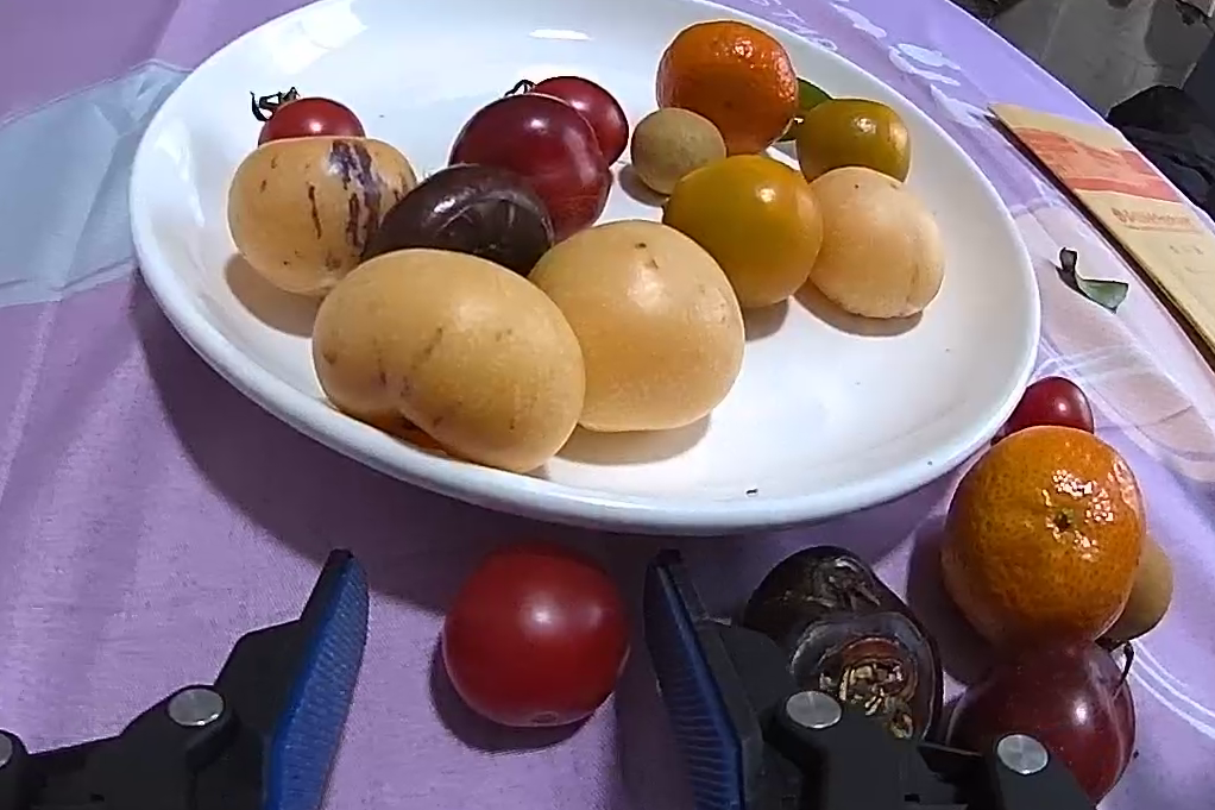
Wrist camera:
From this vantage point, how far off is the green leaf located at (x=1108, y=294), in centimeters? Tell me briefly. The green leaf located at (x=1108, y=294) has a depth from the camera of 21.9 cm.
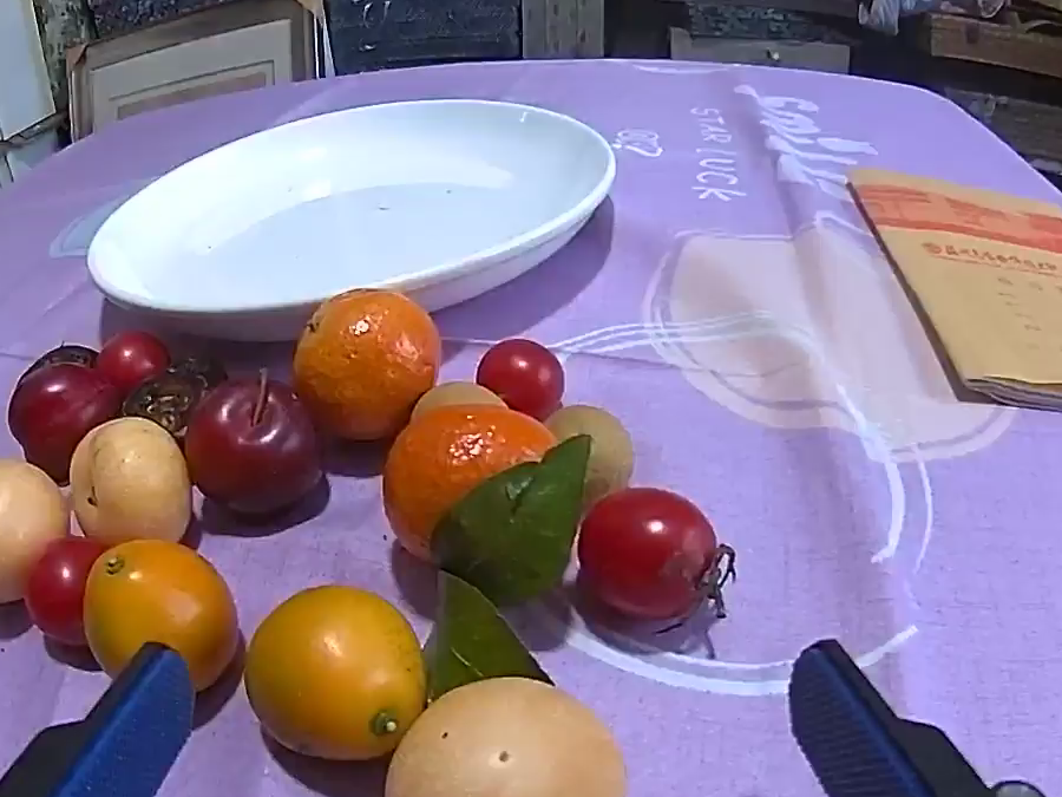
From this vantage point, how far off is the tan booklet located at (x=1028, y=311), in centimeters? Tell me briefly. The tan booklet located at (x=1028, y=311) has a depth from the camera of 24.9 cm.
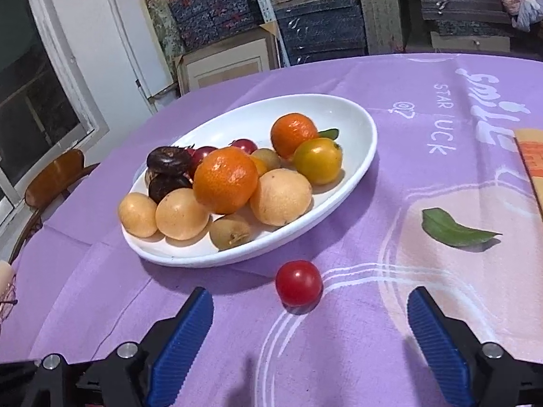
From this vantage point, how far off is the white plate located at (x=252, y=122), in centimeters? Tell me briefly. The white plate located at (x=252, y=122) has a depth from the camera of 35.5 cm.
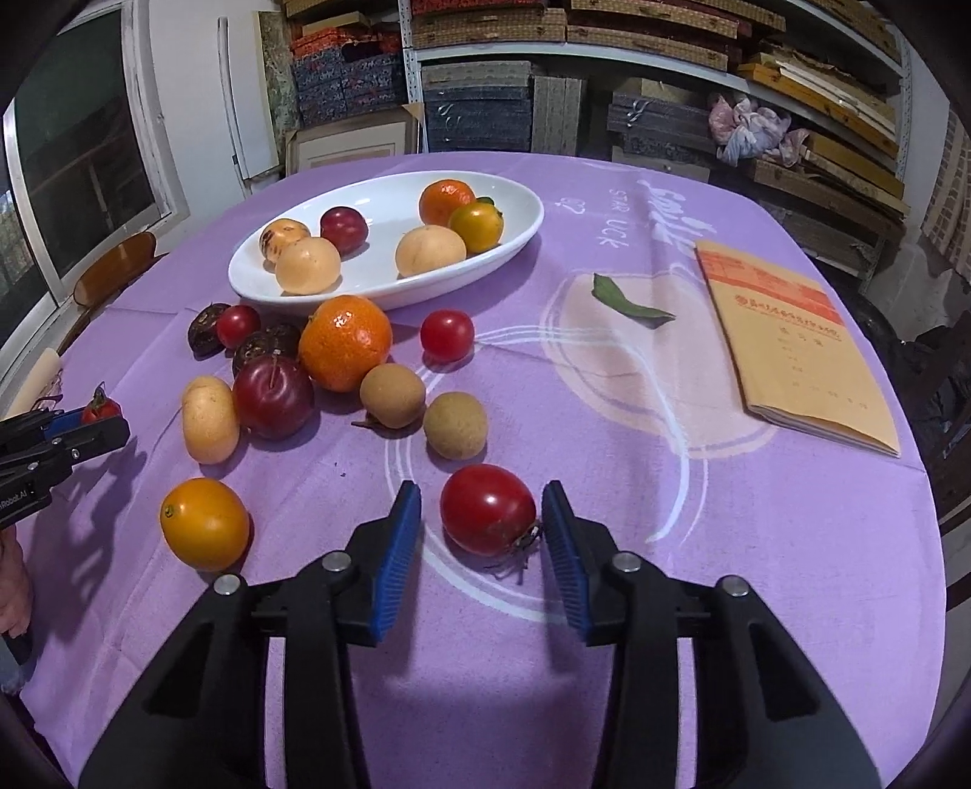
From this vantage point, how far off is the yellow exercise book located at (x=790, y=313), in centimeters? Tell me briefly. The yellow exercise book located at (x=790, y=313) has a depth from the camera of 21.3 cm.
